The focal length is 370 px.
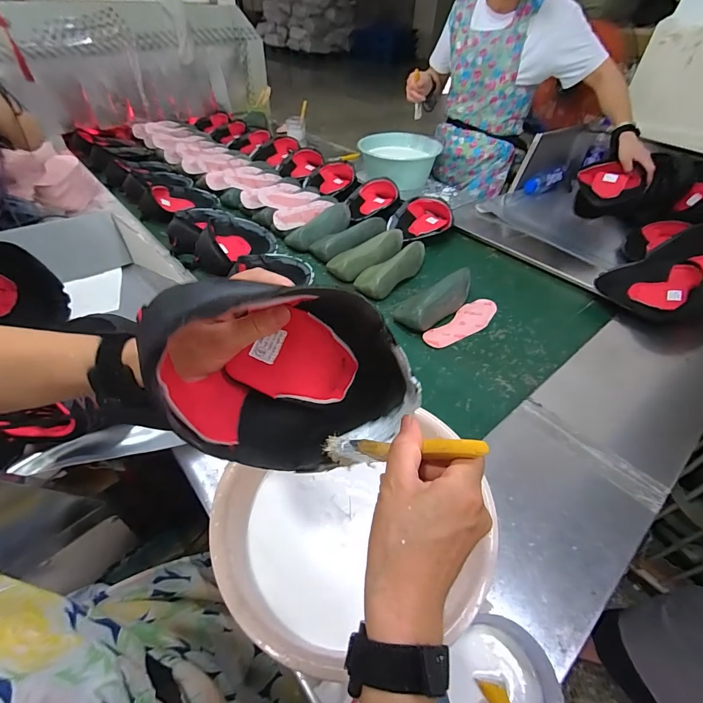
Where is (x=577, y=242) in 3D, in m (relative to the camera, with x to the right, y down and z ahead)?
(0.754, -0.359, 1.236)

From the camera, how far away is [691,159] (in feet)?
4.038

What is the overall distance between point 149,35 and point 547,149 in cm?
177.7

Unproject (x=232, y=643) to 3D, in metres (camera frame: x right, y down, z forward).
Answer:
(-0.160, 0.392, 0.485)

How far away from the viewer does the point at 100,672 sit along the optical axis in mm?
225

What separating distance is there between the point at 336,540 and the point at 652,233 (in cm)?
134.9

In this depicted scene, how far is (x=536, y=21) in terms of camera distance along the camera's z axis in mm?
1188

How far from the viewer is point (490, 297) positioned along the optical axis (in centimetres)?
98.1

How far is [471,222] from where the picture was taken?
1516 mm

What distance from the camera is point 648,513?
538 millimetres

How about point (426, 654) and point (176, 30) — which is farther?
point (176, 30)

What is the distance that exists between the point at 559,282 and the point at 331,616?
102.9cm

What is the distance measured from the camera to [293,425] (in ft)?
1.069

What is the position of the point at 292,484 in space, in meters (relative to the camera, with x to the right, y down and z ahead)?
(-0.079, 0.180, 0.490)

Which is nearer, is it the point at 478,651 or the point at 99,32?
the point at 478,651

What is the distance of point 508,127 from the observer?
141.5cm

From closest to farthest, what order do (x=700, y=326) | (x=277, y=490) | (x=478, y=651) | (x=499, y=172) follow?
(x=478, y=651) < (x=277, y=490) < (x=700, y=326) < (x=499, y=172)

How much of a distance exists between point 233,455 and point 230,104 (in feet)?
7.516

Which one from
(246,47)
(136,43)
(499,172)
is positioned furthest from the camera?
(246,47)

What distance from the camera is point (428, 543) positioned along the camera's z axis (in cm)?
22.1

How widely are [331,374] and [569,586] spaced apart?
0.428 m

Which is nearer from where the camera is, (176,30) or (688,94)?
(688,94)

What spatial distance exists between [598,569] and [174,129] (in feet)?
7.092
